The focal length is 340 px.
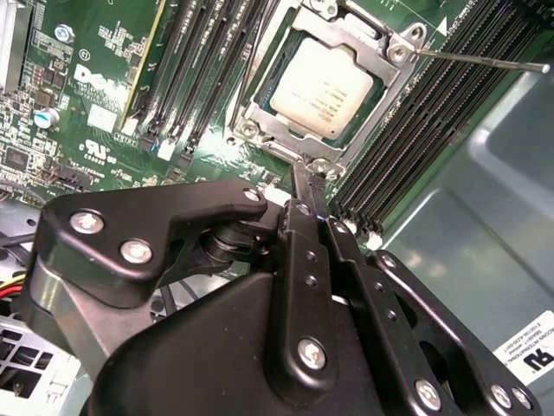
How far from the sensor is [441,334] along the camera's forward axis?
9.8 centimetres

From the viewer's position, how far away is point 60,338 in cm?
7.5

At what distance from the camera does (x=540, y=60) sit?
17.6cm

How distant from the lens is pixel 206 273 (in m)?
0.108

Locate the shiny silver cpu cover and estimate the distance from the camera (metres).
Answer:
(275, 121), 0.181 metres

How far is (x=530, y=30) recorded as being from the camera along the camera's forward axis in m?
0.166

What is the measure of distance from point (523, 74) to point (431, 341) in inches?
6.44

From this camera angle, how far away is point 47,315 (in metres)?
0.073

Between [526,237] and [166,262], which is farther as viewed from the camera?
[526,237]

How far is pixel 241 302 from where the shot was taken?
0.076 meters

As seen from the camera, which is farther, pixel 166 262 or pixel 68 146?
pixel 68 146

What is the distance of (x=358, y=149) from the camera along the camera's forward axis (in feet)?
0.647

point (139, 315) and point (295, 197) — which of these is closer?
point (139, 315)

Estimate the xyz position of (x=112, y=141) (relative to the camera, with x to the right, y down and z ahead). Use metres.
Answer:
(-0.091, -0.036, 0.189)

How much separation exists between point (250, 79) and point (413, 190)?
0.119m

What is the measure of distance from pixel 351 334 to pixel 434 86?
15.1 cm

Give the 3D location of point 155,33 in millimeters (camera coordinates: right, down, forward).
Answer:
(-48, -69, 135)

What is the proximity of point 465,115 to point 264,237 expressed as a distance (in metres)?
0.144
